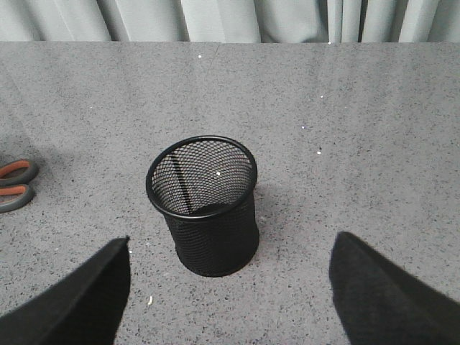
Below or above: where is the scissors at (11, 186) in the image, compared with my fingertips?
above
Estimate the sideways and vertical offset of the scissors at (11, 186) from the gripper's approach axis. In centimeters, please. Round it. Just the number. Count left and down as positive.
(+25, +10)
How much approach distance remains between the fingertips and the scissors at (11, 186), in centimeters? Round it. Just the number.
28
